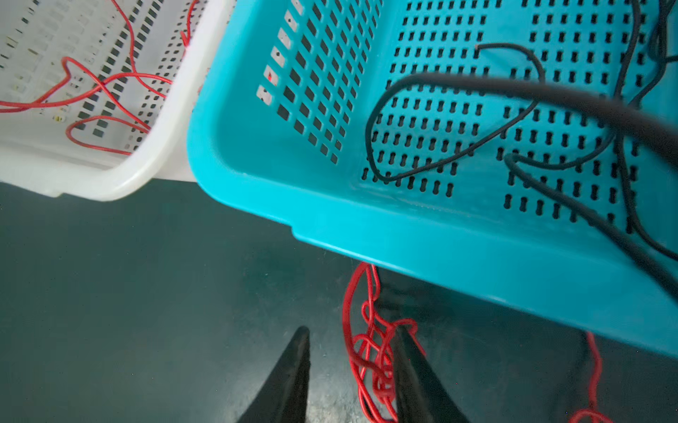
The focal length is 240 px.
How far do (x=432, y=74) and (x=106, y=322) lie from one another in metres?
0.356

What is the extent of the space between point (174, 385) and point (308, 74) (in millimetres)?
242

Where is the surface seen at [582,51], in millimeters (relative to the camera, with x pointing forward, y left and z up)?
(167, -165, 102)

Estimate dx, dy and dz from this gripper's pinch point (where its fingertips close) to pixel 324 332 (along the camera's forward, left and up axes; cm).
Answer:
(7.5, 1.6, -3.5)

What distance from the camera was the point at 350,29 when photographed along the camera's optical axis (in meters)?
0.174

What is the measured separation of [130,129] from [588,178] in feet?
1.370

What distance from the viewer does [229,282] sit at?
0.198 metres

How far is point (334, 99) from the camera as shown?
0.547 feet

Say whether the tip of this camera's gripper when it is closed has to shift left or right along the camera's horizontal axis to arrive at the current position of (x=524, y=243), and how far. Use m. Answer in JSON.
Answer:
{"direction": "right", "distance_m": 0.046}

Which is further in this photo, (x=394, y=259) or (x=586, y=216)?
(x=586, y=216)

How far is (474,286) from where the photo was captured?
61 mm

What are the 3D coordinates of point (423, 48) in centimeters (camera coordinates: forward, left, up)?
(20.0, -6.3, 12.3)

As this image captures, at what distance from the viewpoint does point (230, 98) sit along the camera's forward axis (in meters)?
0.106

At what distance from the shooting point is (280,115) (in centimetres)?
13.1

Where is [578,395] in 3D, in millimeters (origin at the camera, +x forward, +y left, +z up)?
(128, -124, -97)

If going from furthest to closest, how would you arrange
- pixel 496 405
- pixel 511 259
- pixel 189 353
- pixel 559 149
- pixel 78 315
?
pixel 78 315
pixel 189 353
pixel 559 149
pixel 496 405
pixel 511 259

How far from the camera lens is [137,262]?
0.229m

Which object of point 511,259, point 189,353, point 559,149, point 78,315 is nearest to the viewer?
point 511,259

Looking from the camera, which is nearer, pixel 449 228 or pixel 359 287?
pixel 449 228

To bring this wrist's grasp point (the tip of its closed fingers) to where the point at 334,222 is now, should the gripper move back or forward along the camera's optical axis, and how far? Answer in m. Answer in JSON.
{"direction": "back", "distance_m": 0.019}

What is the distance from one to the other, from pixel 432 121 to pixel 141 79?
33.5 cm

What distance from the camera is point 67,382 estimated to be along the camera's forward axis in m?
0.216

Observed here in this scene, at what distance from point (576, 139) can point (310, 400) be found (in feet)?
0.790

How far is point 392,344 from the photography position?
8.3 centimetres

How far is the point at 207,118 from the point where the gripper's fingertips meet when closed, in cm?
10.4

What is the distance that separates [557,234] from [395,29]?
0.195m
